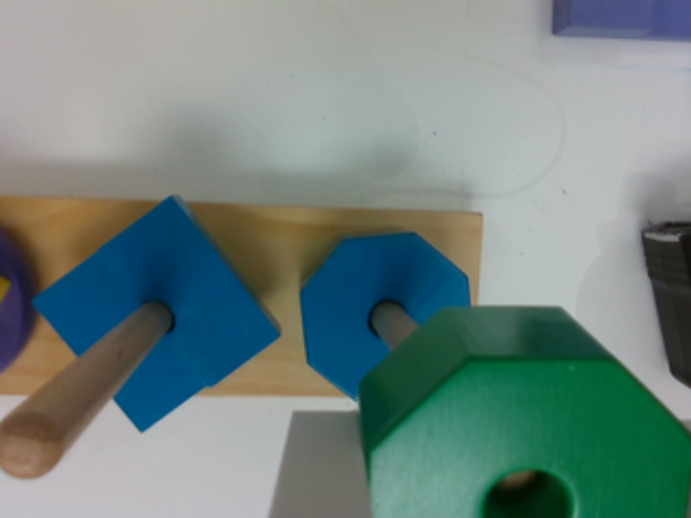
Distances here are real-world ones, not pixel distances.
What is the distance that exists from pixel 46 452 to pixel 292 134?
20.7cm

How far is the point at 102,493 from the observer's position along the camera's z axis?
319 mm

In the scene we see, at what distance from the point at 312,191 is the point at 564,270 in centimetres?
12.9

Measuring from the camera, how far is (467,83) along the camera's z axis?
0.311 meters

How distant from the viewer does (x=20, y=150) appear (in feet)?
0.983

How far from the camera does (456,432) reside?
11.2cm

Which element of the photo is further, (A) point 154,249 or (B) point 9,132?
(B) point 9,132

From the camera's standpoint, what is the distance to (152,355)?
26.1 centimetres

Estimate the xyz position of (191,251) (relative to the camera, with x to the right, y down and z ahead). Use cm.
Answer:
(-6.0, -0.2, 25.5)

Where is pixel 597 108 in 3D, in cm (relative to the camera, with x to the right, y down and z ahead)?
(11.9, -7.1, 31.7)

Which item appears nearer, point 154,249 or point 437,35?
point 154,249

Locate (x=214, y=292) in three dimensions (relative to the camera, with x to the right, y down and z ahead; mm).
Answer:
(-51, 14, 258)

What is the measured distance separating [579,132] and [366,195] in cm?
10.6

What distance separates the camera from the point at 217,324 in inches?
10.22

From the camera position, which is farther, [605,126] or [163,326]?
[605,126]

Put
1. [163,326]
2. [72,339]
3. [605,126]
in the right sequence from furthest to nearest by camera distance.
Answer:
[605,126] → [72,339] → [163,326]

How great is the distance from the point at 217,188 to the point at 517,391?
0.223 metres

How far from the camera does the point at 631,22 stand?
0.974 feet

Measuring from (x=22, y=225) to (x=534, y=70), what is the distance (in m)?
0.239

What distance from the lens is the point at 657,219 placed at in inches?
12.76

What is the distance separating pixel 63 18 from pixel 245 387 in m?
0.183

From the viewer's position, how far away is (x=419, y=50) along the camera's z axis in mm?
308

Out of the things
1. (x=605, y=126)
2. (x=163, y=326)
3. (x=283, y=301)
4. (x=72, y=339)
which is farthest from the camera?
(x=605, y=126)
